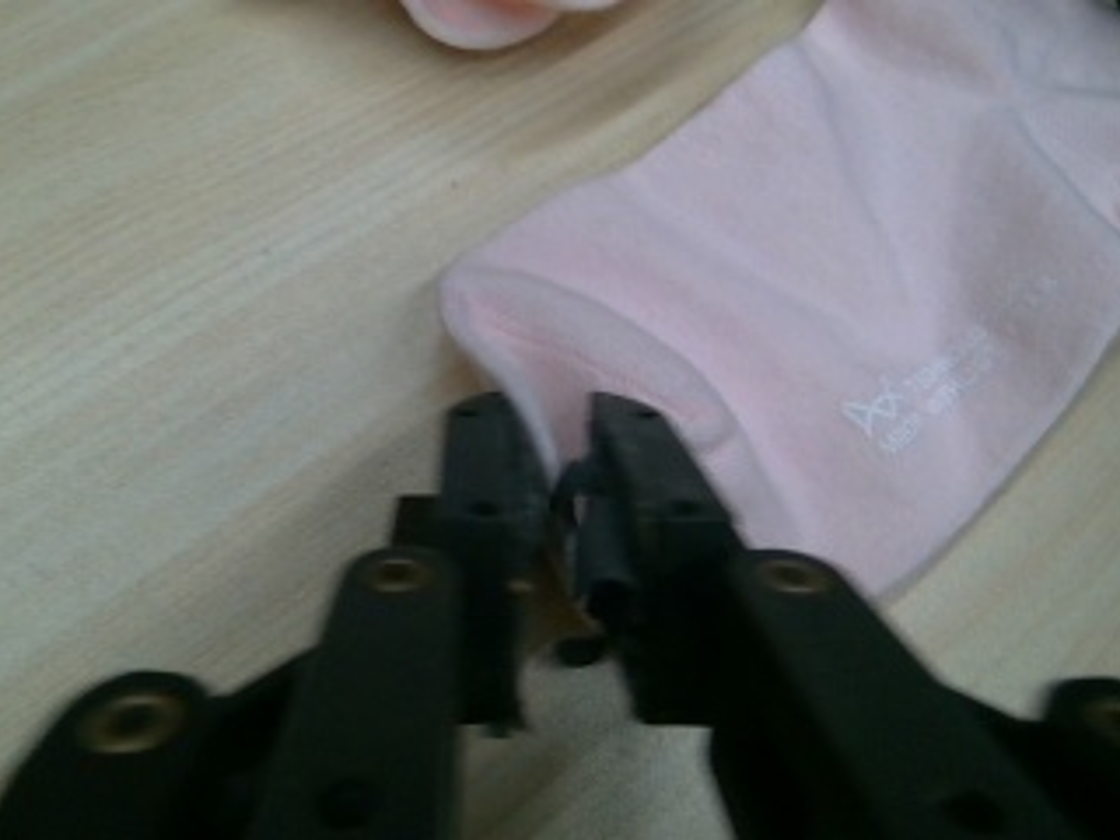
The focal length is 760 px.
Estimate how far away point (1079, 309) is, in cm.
12.3
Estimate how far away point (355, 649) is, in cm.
6.2
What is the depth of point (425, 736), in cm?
5.3
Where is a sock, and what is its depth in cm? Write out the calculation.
Position in the image: (866, 295)
Edges: (733, 87), (1014, 467)
Size in the image = sqrt((1014 - 733)**2 + (467 - 87)**2) = 473 px
True size ~ 7.8 cm
Distance = focal length * true size / size in the image = 760 * 7.8 / 473 = 12.5 cm
